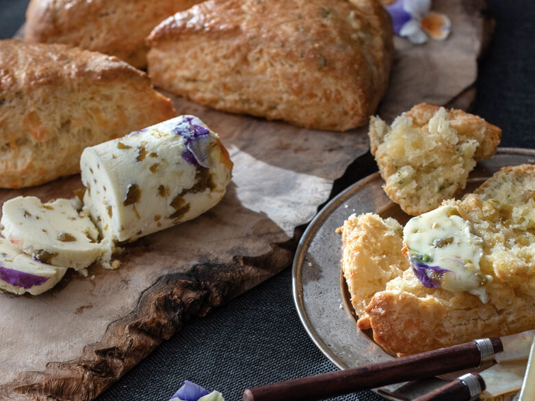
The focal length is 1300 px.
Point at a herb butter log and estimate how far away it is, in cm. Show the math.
Pixel: (152, 179)
Edges: (84, 207), (225, 149)
Size in the image = √((225 - 84)² + (207 - 149)²) = 152 px
Real size ≈ 5.9 cm
Depth = focal length · real size / size in the image = 1300 · 5.9 / 152 = 50.5 cm
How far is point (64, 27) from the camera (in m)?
0.587
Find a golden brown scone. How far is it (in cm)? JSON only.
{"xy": [514, 263], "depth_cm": 43.7}
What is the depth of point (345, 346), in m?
0.444
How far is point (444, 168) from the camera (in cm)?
49.7
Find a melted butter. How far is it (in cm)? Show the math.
Pixel: (449, 249)
Edges: (421, 215), (486, 300)
Size in the image = √((486 - 421)² + (300 - 215)²) = 107 px
Real size ≈ 3.7 cm
Depth = focal length · real size / size in the image = 1300 · 3.7 / 107 = 45.0 cm
